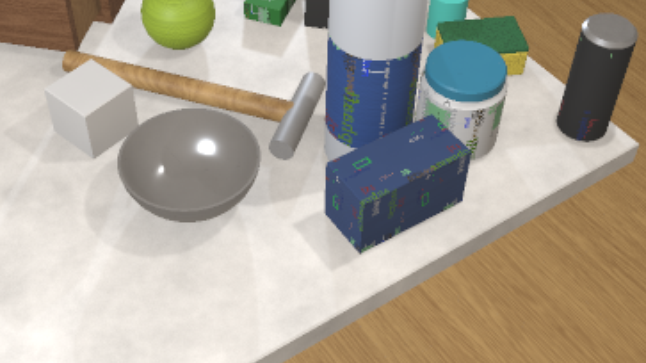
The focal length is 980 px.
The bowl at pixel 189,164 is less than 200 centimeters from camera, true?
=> yes
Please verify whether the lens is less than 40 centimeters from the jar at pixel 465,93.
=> no
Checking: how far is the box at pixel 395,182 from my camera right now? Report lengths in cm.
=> roughly 88 centimeters
